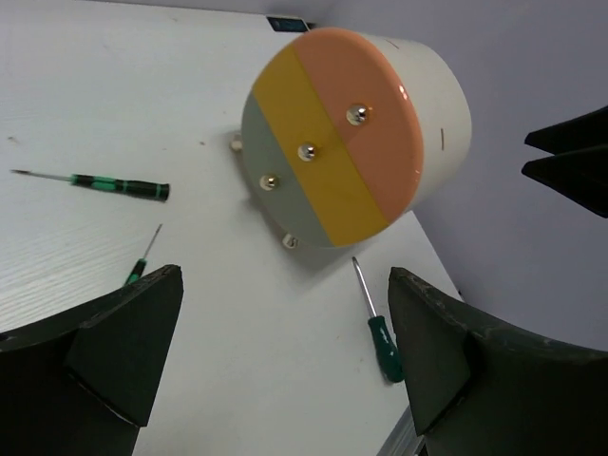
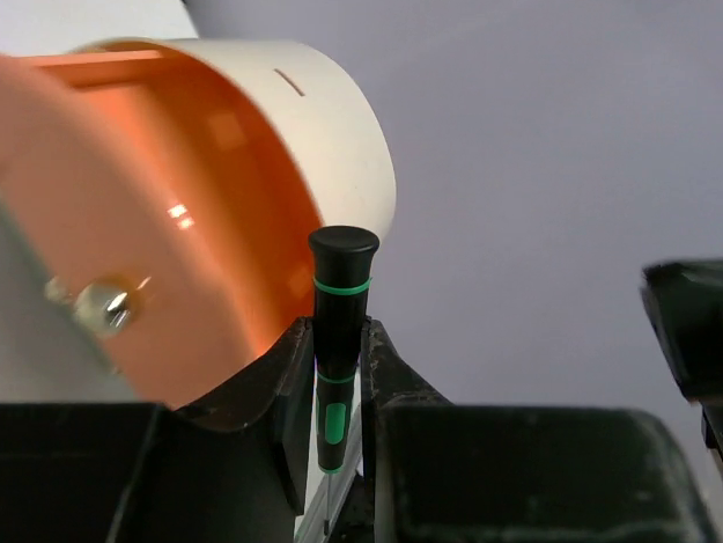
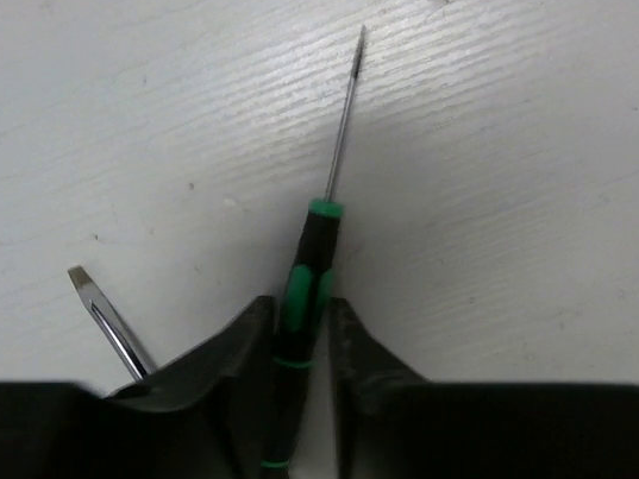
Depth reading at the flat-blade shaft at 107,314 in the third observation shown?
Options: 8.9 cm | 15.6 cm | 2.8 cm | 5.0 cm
15.6 cm
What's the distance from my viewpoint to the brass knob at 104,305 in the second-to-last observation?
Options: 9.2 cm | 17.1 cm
17.1 cm
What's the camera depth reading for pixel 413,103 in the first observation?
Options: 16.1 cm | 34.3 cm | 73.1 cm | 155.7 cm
34.3 cm
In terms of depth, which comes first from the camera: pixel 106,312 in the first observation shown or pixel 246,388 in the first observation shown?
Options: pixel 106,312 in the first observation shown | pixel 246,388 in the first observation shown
pixel 106,312 in the first observation shown
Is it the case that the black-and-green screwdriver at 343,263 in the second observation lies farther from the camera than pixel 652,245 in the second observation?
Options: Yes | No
No
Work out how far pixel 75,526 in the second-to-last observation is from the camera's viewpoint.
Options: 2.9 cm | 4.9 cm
2.9 cm
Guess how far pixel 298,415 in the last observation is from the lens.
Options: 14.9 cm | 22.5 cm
14.9 cm
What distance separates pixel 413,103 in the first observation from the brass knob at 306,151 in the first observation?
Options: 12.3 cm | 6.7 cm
12.3 cm
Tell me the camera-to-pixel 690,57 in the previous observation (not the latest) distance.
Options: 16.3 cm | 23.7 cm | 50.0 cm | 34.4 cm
50.0 cm
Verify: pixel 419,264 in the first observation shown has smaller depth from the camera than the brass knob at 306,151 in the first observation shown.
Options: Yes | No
No
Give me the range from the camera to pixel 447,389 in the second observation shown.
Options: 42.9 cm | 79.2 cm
79.2 cm
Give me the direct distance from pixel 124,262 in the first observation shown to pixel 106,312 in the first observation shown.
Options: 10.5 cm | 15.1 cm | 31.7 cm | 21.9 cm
31.7 cm
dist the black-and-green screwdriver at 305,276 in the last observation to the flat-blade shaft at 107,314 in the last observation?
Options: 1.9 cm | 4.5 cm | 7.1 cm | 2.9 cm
7.1 cm
